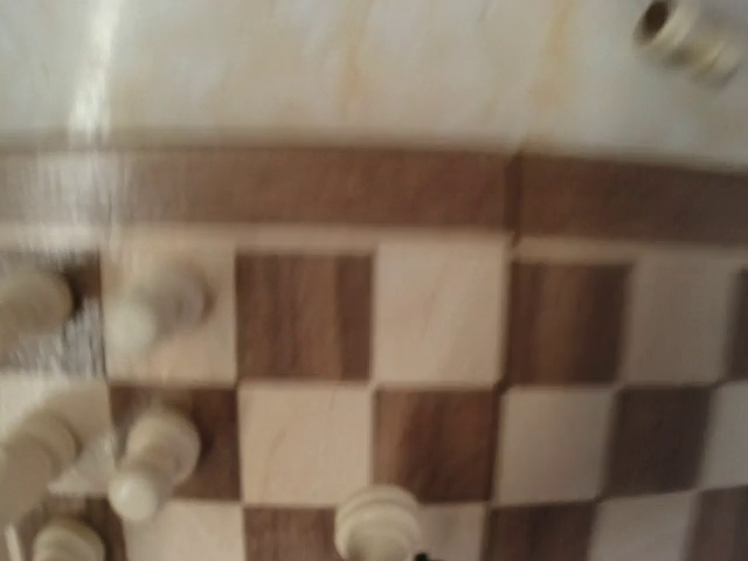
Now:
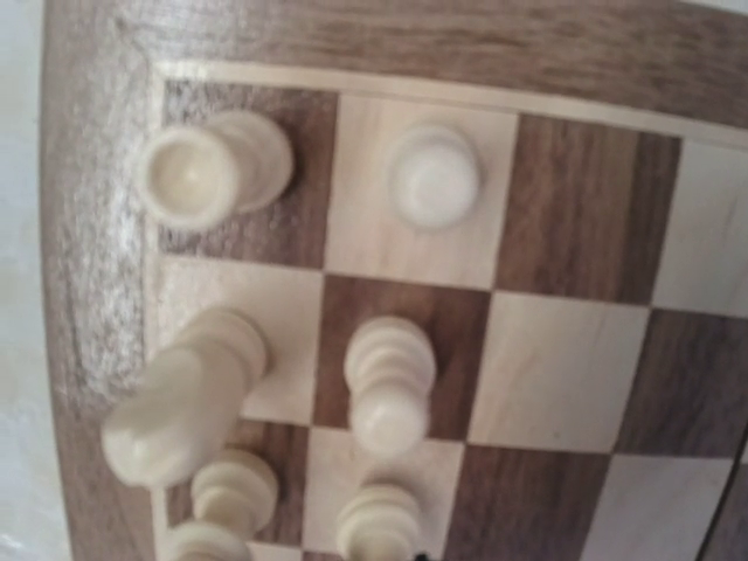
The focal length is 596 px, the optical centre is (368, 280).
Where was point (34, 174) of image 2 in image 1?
out of view
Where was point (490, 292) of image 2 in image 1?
[234, 387]
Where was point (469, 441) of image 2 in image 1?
[244, 503]
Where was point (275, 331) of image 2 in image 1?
[80, 426]
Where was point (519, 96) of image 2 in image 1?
[232, 227]
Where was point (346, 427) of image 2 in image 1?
hidden
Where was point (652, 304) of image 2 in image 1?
[373, 385]
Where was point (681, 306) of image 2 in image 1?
[401, 382]
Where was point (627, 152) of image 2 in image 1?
[327, 264]
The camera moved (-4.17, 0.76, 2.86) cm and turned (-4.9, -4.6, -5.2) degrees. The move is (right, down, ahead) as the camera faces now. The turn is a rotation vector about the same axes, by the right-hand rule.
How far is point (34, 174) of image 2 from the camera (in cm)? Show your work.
Match in image 1: out of view, so can't triangulate
Depth ~ 12.6 cm
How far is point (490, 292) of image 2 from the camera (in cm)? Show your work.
Match in image 1: (234, 387)
Lens distortion: small
Corrected for the turn = (234, 387) rotated by (4.9, 4.6, 5.2) degrees = (278, 324)
Shift in x = 278 - 490 = -212 px
Pixels from centre = 278 - 368 = -90 px
Depth = (focal length * move right - pixels from centre * move ahead) / shift = (596 * (-4.17) - (-90) * 2.86) / (-212) = (-2485.32 - (-257.4)) / (-212) = -2227.92 / (-212) = 10.5 cm
